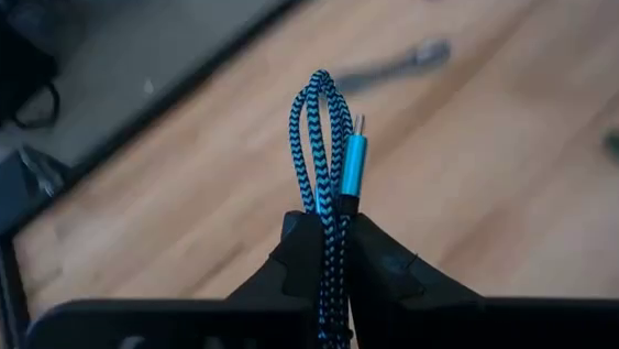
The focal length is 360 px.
**Question:** Quick one: depth of the surface at (151,141) (cm)? No need to be exact. Answer in a sentence.
**Answer:** I'd say 47 centimeters.

**Question:** Based on this photo, what's the distance between the teal connector located at (354,166) and the surface at (169,134) (cm)? No need to be exact. Tell me briefly.
**Answer:** About 41 centimeters, straight-line.

**Question:** What is the depth value of the teal connector located at (354,166) (cm)? No need to be exact. Tell me briefly.
**Answer:** Approximately 10 centimeters.

**Question:** depth from camera for the surface at (120,189)
In cm, please. No need to be exact. Tell me briefly.
**Answer:** Close to 45 centimeters.

**Question:** Quick one: depth of the surface at (278,71) (cm)? No need to be exact. Tell me briefly.
**Answer:** About 46 centimeters.

**Question:** camera to the surface at (531,72) distance pls
In cm, please. No need to be exact. Tell me briefly.
**Answer:** About 37 centimeters from the camera.

**Question:** Are the camera and the surface at (225,130) more than 70 centimeters apart? Reply YES or NO.
**Answer:** NO

**Question:** Pick the nearer of the surface at (169,134) and the surface at (607,255). Answer in a sentence.
**Answer:** Pretty sure it's the surface at (607,255).

